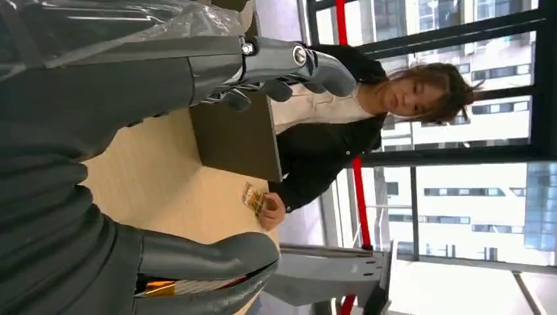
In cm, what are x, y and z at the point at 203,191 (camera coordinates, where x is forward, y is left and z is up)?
(51.4, 14.5, -6.0)

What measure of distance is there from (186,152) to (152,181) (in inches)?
3.26

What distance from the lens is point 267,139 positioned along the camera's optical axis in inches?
13.93

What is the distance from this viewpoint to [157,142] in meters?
0.420

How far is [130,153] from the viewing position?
1.240ft

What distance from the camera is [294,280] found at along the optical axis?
1.063 m

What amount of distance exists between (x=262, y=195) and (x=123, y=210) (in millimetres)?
375

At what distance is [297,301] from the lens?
3.524 feet

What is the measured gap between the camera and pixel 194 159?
494 millimetres

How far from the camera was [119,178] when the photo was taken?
362 mm

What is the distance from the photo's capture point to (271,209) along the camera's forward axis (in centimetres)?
71.8

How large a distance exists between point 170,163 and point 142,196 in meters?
0.070

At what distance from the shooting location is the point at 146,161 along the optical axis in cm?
39.9

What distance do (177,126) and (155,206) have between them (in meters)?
0.130

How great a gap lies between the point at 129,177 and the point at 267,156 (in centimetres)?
18.8

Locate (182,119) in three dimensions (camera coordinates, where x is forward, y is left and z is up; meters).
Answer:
(0.468, 0.168, 0.066)

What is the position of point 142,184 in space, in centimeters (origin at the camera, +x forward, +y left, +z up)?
(39.4, 19.9, -3.6)
